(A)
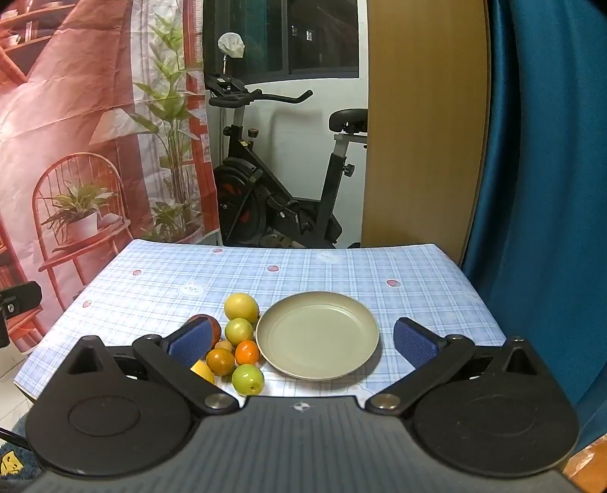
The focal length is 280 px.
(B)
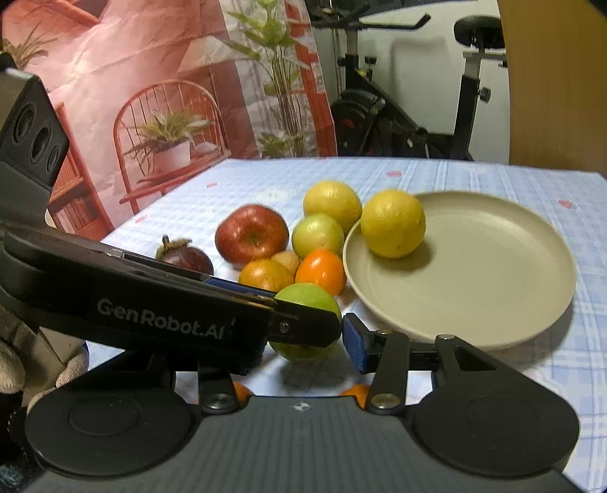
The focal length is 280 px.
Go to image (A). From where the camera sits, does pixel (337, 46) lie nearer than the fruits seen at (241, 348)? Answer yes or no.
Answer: No
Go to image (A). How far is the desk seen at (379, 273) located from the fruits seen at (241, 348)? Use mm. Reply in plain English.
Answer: Somewhere around 356 millimeters.
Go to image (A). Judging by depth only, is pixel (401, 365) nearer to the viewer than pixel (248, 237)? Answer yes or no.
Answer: Yes
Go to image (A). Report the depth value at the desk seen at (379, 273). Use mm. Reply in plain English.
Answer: 618 millimeters from the camera.
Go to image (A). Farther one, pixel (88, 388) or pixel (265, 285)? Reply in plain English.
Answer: Pixel (265, 285) is deeper.
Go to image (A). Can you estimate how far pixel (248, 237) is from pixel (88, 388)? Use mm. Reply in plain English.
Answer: Approximately 1561 millimeters.
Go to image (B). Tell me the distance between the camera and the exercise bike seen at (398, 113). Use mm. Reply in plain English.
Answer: Estimated at 1012 millimeters.
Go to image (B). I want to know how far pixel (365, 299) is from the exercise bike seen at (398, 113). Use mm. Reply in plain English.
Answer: 1091 millimeters or so.
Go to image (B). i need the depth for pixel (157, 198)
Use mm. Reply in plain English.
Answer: Estimated at 948 millimeters.
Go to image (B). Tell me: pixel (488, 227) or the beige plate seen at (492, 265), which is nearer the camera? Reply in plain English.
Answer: It's the beige plate seen at (492, 265).
